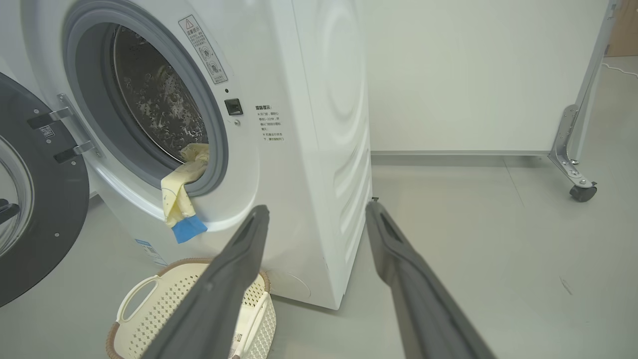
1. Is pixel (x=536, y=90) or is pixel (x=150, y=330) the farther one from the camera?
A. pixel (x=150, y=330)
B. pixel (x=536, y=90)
B.
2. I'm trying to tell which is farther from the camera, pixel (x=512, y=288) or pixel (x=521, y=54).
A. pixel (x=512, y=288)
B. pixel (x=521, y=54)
B.
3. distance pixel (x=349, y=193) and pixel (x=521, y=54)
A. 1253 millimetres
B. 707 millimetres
B.
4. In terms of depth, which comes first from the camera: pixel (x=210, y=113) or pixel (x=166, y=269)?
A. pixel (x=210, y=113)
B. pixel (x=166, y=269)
A.
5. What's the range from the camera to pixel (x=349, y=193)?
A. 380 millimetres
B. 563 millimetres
B.
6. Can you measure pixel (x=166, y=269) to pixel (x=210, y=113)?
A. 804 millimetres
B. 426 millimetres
B.
